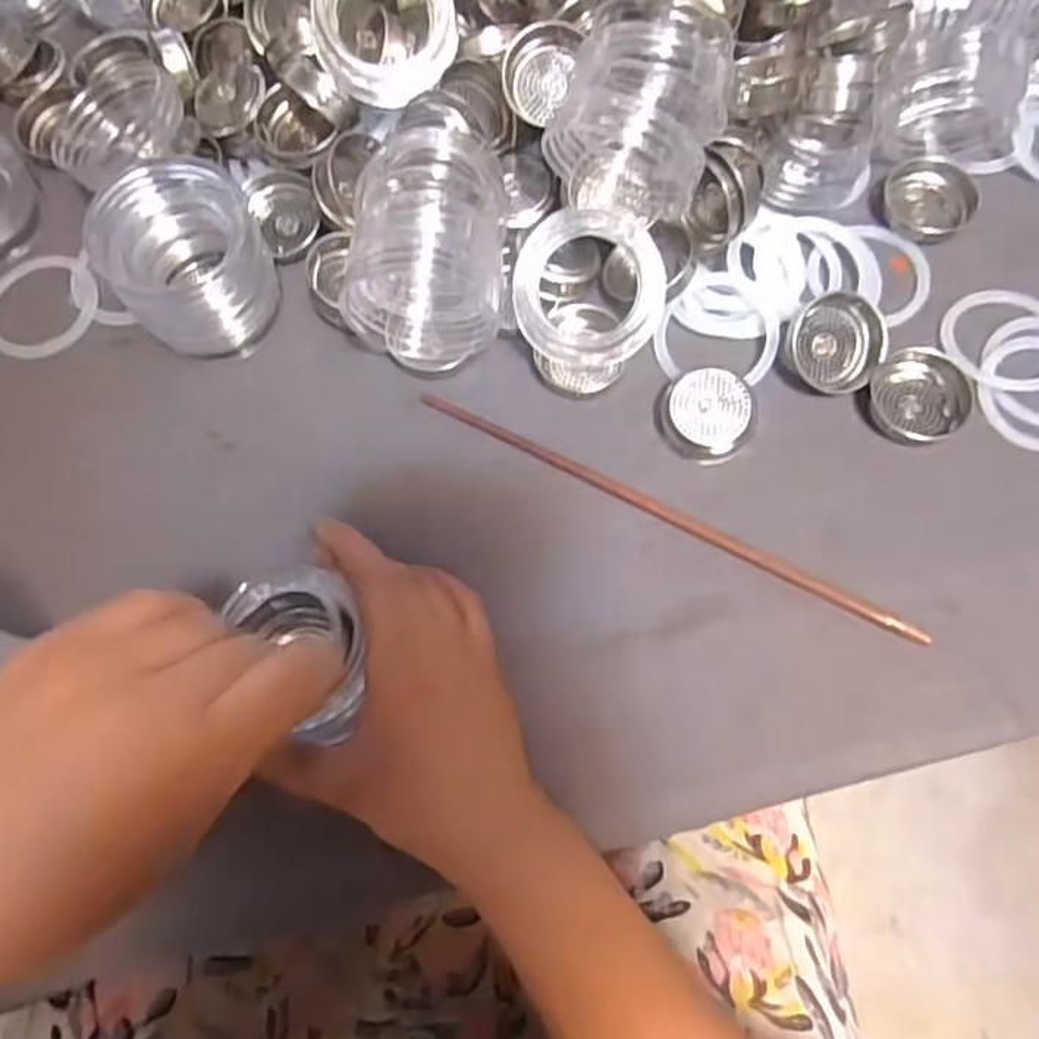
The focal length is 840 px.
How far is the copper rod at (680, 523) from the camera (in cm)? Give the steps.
Endpoints: (423, 395), (931, 642)
Real size ≈ 25.2 cm
Size in the image = √((931 - 423)² + (642 - 395)²) = 565 px
Distance = focal length × real size / size in the image = 840 × 25.2 / 565 = 37.5 cm
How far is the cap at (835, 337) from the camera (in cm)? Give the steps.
Endpoints: (782, 343), (888, 343)
Real size ≈ 4.9 cm
Size in the image = 888 - 782 = 106 px
Distance = focal length × real size / size in the image = 840 × 4.9 / 106 = 38.8 cm
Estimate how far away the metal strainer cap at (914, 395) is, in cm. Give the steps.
Endpoints: (867, 395), (973, 395)
Real size ≈ 4.9 cm
Size in the image = 973 - 867 = 106 px
Distance = focal length × real size / size in the image = 840 × 4.9 / 106 = 38.8 cm
